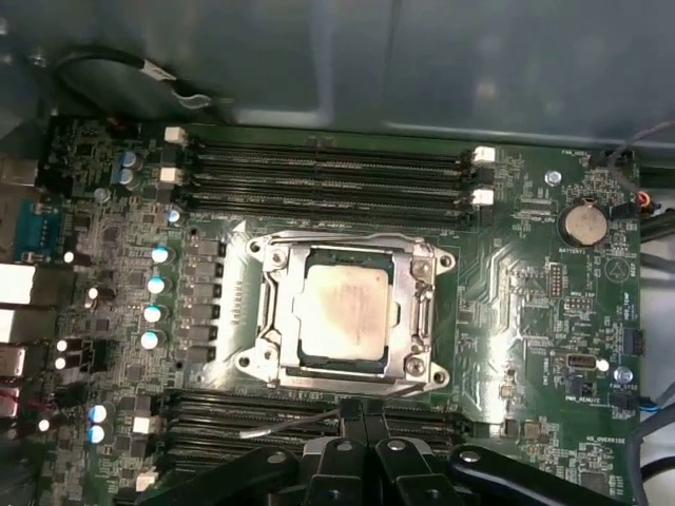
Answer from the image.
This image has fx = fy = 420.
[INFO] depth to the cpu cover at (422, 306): 0.197 meters
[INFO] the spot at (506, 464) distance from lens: 0.104 meters
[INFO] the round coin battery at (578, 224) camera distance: 0.200 meters
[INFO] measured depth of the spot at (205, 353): 0.198 meters
